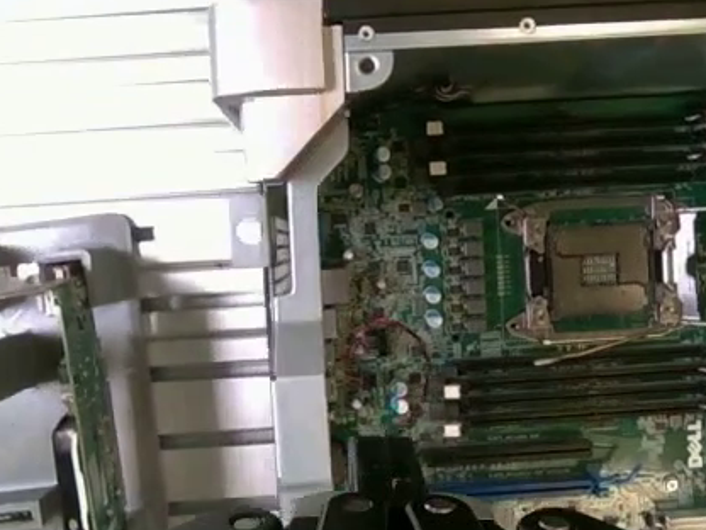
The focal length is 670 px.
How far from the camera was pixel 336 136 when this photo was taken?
22.4 centimetres

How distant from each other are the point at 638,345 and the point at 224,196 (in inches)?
9.56

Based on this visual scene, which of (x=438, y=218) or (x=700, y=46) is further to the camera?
(x=438, y=218)

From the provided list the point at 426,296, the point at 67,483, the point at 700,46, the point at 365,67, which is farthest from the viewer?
the point at 426,296

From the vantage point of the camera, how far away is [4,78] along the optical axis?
369 millimetres

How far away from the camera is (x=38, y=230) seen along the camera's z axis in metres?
0.368

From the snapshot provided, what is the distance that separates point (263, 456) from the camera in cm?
38.1

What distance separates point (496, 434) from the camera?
1.201ft

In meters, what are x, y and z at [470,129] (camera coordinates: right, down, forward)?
(0.062, -0.071, 0.357)

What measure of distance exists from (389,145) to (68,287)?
0.178 meters

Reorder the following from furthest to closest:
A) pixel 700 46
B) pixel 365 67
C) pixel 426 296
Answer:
1. pixel 426 296
2. pixel 700 46
3. pixel 365 67

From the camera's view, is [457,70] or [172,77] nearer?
[457,70]

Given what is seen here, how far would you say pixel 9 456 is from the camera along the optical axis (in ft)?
1.198

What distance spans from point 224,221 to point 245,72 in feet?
0.579

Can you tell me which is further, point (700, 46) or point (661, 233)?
point (661, 233)

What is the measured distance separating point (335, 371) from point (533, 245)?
0.126m

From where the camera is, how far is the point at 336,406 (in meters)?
0.363

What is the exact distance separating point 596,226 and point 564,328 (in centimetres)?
5.8

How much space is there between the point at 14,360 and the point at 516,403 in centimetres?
27.0

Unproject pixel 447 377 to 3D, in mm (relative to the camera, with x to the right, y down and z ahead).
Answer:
(50, 60, 355)

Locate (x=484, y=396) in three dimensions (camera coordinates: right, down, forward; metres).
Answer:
(0.071, 0.071, 0.364)

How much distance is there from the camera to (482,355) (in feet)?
1.198

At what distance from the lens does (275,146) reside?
0.213 metres
